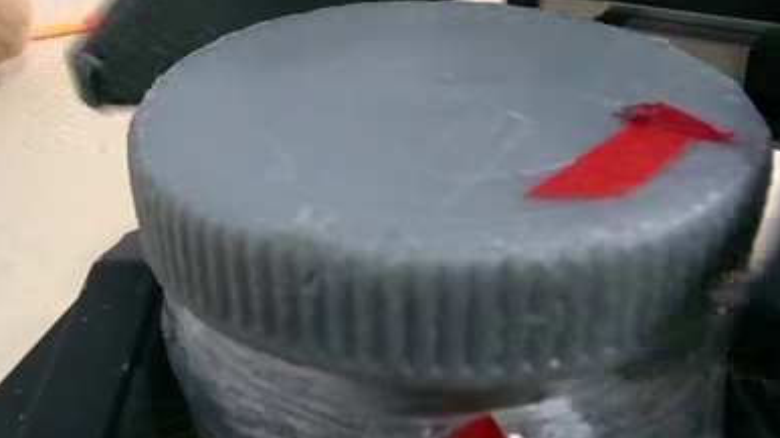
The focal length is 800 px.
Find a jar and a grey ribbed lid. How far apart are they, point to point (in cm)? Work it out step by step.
Jar: pixel (532, 166), depth ≈ 5.8 cm
Grey ribbed lid: pixel (334, 164), depth ≈ 5.8 cm
Difference across the image ≈ 1.4 cm
Depth difference = 5.8 - 5.8 = 0.0 cm
Total distance = √(difference across the image² + depth difference²) = √(1.4² + 0.0²) = 1.4 cm
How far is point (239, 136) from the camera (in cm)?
6.2
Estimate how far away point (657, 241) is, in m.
0.051
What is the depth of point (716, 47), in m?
0.116
